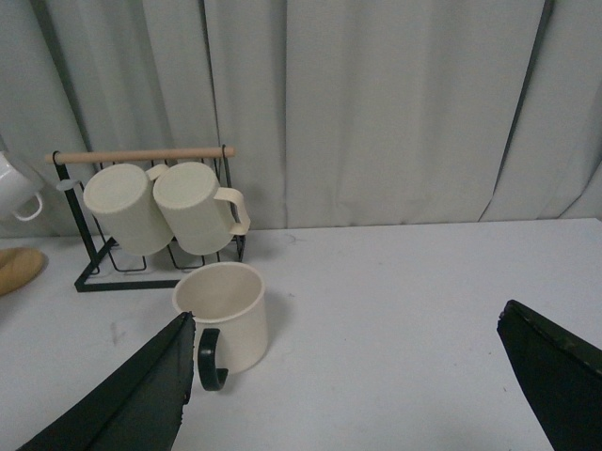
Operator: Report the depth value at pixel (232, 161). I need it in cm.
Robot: I'd estimate 56.1 centimetres.
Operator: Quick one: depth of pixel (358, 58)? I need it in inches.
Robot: 18.9 inches or so.
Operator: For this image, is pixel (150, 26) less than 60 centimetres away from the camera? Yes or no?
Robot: yes
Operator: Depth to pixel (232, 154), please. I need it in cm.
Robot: Maybe 48.1 centimetres.
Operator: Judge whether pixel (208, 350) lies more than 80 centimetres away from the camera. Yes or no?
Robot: no
